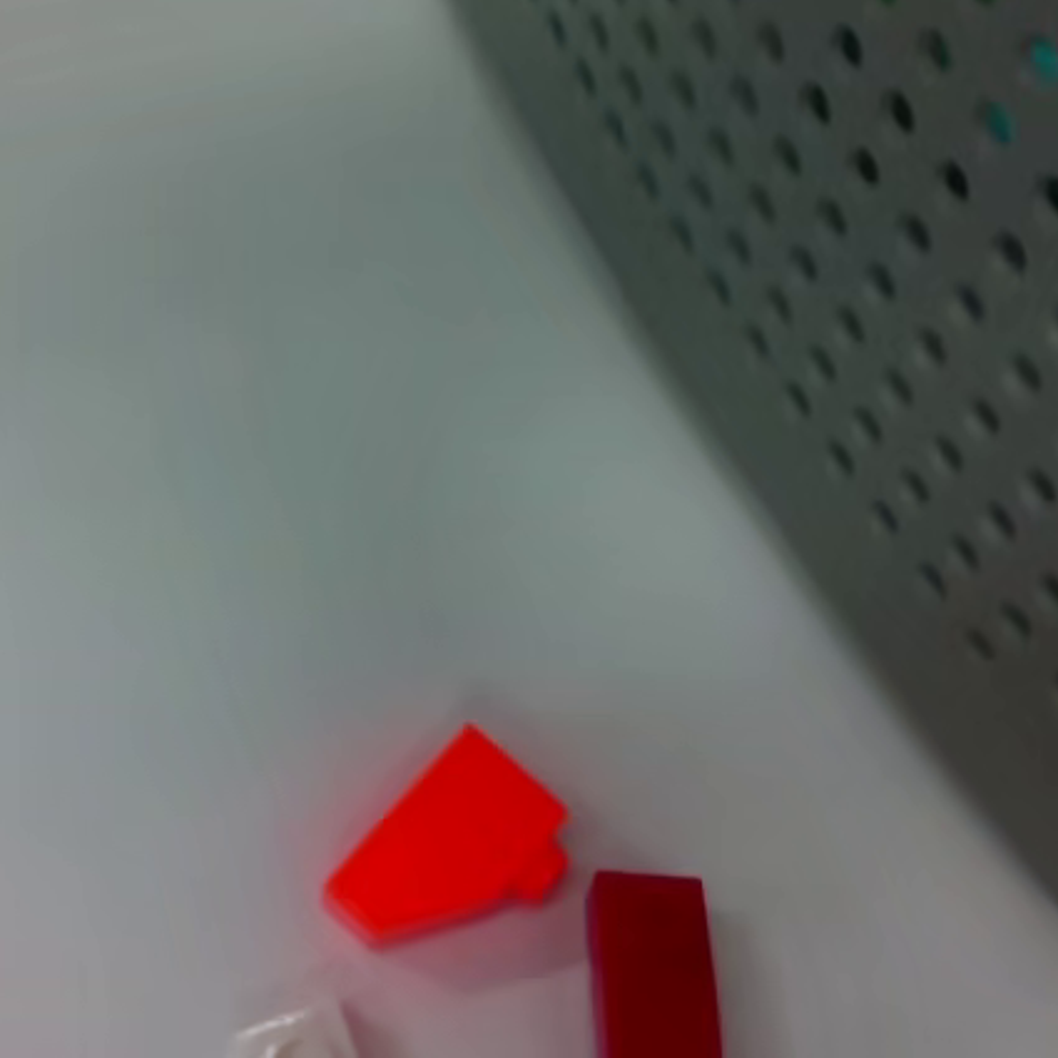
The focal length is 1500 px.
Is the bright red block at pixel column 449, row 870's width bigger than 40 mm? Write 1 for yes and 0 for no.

0

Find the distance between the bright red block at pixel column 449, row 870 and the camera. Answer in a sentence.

Looking through the camera, the bright red block at pixel column 449, row 870 is about 219 mm away.

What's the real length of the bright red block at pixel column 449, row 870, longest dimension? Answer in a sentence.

The maximum extent of the bright red block at pixel column 449, row 870 is roughly 33 mm.

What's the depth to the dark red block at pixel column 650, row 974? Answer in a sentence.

The z-distance from the camera to the dark red block at pixel column 650, row 974 is 211 mm.

